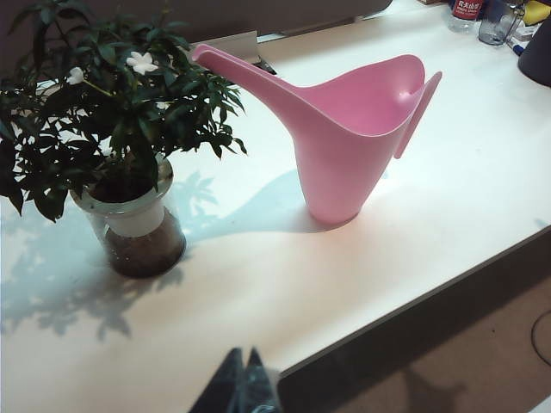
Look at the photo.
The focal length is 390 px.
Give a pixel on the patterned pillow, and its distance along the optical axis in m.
I can't answer that: there isn't a patterned pillow in the photo.
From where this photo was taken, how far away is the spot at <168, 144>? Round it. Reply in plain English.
The distance from the camera to the spot at <168, 144> is 0.33 metres.
